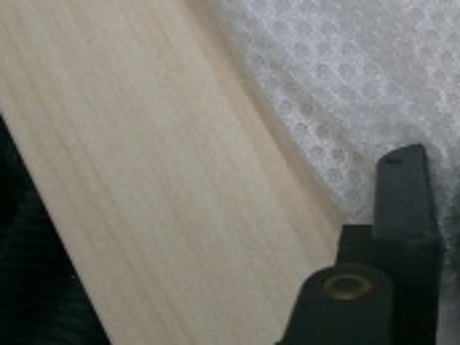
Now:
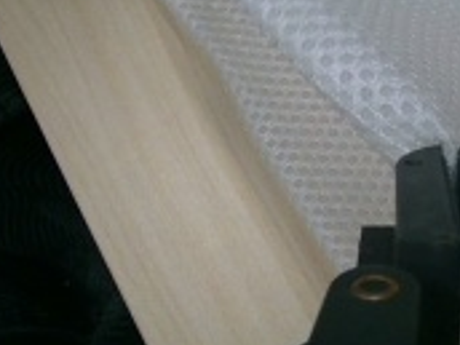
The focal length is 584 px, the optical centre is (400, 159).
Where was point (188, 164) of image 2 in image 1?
[130, 2]
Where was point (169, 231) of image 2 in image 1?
[102, 96]
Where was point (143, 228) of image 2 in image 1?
[64, 89]
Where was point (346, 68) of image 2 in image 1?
moved
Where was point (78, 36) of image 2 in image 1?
out of view
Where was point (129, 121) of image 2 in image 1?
out of view
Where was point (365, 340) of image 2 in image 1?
on the gripper
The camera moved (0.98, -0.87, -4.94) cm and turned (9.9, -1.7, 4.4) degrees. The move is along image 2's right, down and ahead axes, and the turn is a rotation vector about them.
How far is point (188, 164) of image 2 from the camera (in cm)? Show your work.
Same point in image 1: (130, 2)
Lens distortion: small
Without the rotation = (130, 2) rotated by (-9.9, 1.7, -4.4) degrees = (151, 127)
Parallax in x = 151 - 188 = -37 px
Pixels from centre = 151 - 400 = -249 px
Depth = (focal length * move right - pixels from centre * move ahead) / parallax = (584 * 0.98 - (-249) * (-4.94)) / (-37) = (572.32 - 1230.06) / (-37) = -657.74 / (-37) = 17.8 cm
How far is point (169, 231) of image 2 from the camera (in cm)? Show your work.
Same point in image 1: (102, 96)
Lens distortion: small
Without the rotation = (102, 96) rotated by (-9.9, 1.7, -4.4) degrees = (124, 219)
Parallax in x = 124 - 169 = -45 px
Pixels from centre = 124 - 400 = -276 px
Depth = (focal length * move right - pixels from centre * move ahead) / parallax = (584 * 0.98 - (-276) * (-4.94)) / (-45) = (572.32 - 1363.44) / (-45) = -791.12 / (-45) = 17.6 cm
